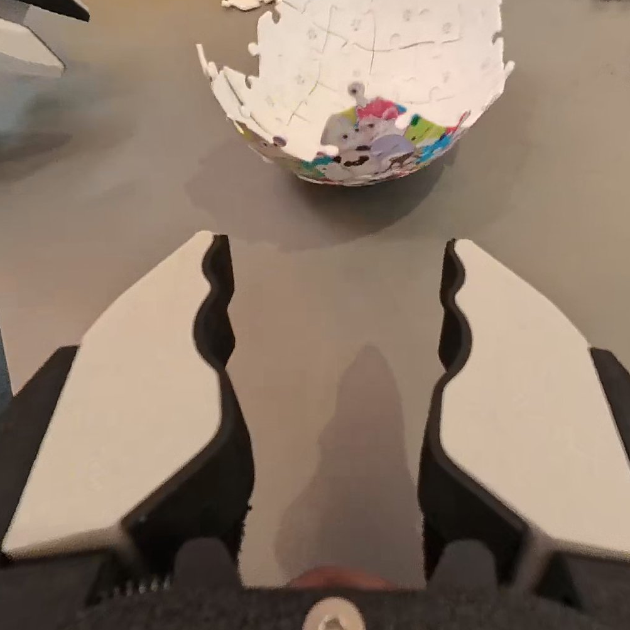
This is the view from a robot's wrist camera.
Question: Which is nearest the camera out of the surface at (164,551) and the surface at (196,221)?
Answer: the surface at (164,551)

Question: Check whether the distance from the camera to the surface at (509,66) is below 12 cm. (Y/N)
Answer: N

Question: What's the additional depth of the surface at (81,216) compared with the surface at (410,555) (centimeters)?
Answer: around 9.8 cm

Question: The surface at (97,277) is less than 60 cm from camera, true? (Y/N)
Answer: Y

